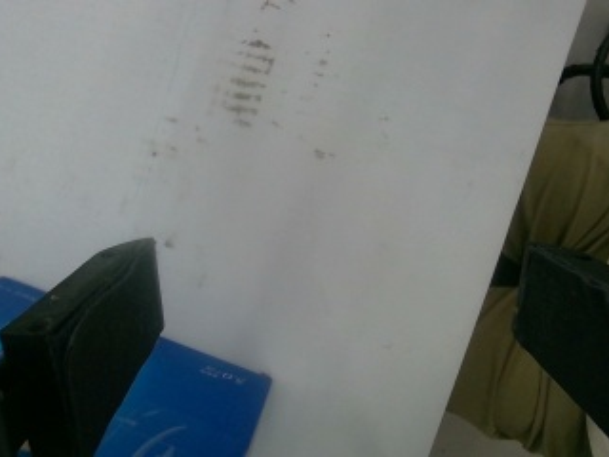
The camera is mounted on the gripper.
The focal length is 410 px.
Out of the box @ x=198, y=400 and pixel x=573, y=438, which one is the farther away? Pixel x=573, y=438
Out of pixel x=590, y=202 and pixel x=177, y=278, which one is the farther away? Pixel x=590, y=202
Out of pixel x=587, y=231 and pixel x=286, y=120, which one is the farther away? Pixel x=587, y=231
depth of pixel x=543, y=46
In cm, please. Approx. 33.4 centimetres
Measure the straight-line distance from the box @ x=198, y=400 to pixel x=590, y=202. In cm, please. Approx. 42.8 centimetres
